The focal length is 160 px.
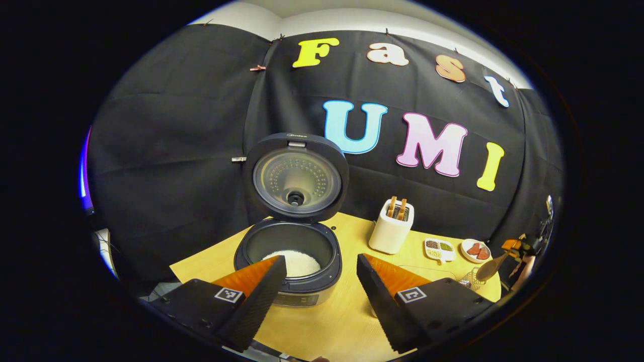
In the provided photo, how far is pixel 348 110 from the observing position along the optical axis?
0.75 m

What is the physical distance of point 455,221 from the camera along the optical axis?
646 mm

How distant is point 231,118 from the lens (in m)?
0.79

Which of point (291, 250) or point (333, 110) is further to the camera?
point (333, 110)

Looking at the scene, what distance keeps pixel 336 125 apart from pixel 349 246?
65.9cm

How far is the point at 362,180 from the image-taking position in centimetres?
80.1

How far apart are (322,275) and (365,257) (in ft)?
0.61

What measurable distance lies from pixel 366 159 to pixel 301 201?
503 mm

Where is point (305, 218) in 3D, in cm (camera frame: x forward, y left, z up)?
(42.4, 4.7, -10.6)

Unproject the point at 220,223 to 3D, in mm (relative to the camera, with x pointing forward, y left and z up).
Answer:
(873, 676, -298)

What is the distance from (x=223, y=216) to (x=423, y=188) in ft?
3.92

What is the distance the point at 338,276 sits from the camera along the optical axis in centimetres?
26.2

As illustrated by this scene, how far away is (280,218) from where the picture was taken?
42.9 centimetres

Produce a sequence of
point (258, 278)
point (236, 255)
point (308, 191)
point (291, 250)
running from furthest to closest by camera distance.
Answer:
point (291, 250) > point (308, 191) > point (236, 255) > point (258, 278)

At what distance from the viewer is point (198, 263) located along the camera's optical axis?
0.33 metres

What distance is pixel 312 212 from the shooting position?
16.60 inches

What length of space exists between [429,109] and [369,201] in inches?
25.33

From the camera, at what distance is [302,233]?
1.384 ft

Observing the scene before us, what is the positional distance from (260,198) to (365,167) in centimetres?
55.9

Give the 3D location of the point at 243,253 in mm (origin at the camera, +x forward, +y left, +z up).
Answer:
(281, 167, -165)

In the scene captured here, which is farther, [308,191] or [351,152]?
[351,152]

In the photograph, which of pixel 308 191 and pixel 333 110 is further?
pixel 333 110

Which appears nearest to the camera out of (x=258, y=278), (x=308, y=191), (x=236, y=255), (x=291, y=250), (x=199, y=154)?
(x=258, y=278)
